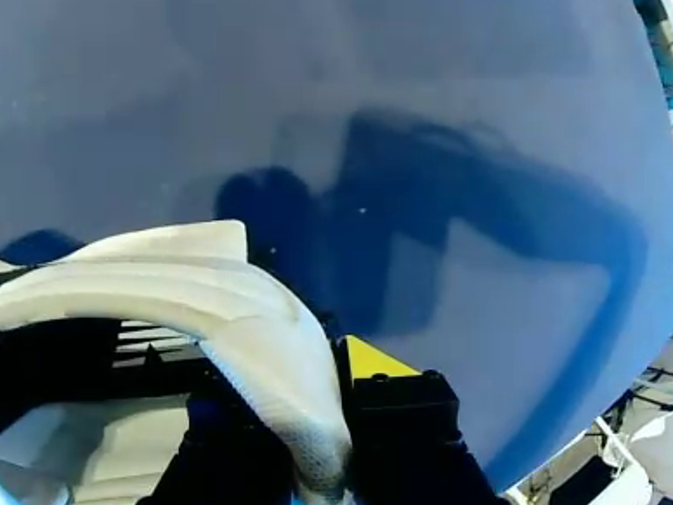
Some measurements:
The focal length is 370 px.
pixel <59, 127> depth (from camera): 20 centimeters
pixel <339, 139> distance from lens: 27 centimeters
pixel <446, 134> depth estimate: 29 centimeters
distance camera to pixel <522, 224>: 33 centimeters
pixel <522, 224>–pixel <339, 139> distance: 20 centimeters
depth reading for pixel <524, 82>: 32 centimeters
